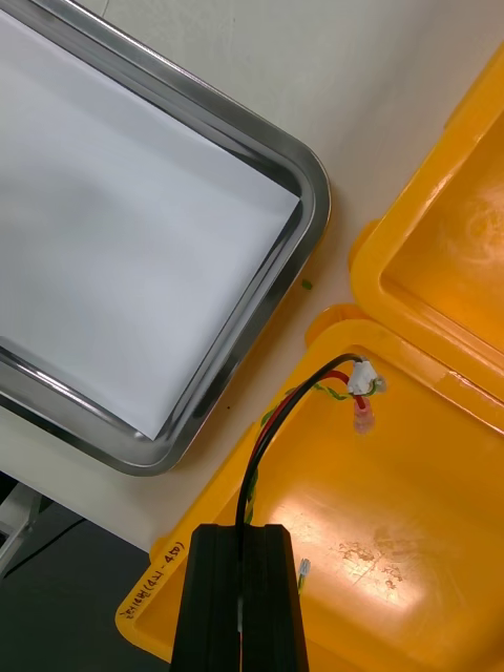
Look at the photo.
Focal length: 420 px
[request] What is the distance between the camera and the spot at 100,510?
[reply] 0.365 meters.
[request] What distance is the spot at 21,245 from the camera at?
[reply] 0.292 meters.
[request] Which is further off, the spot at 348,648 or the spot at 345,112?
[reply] The spot at 348,648.
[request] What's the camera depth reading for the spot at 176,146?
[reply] 0.259 meters.
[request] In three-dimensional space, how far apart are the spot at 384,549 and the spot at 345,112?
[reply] 0.329 meters.
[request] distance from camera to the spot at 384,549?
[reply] 0.340 meters.
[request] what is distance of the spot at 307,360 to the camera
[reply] 0.228 meters.
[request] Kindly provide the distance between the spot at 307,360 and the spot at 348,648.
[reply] 0.316 meters.
